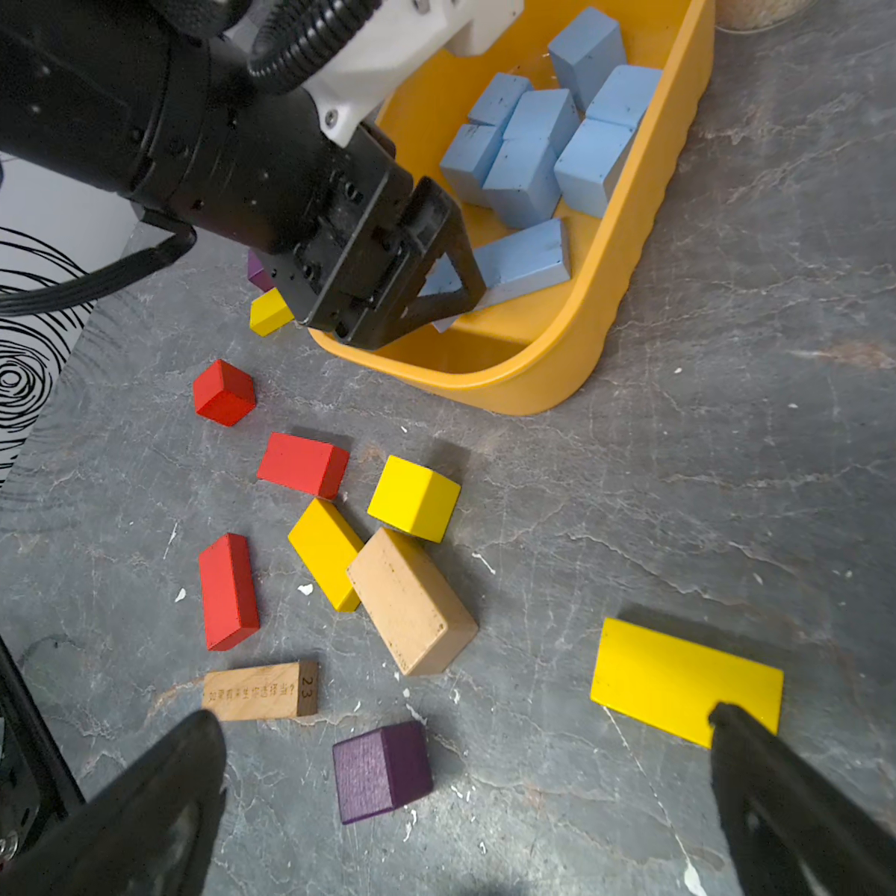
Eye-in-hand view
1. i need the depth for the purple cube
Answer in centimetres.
20.6 cm.
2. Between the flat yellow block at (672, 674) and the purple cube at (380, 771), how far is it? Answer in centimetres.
12.2 cm.
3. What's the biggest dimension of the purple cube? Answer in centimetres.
4.0 cm.
